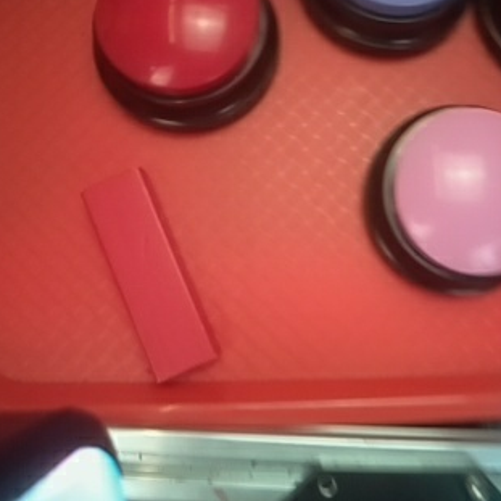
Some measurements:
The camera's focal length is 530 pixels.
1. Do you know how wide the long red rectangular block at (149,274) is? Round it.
3 centimetres.
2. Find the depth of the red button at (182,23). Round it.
23 centimetres.
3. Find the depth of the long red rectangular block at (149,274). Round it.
24 centimetres.
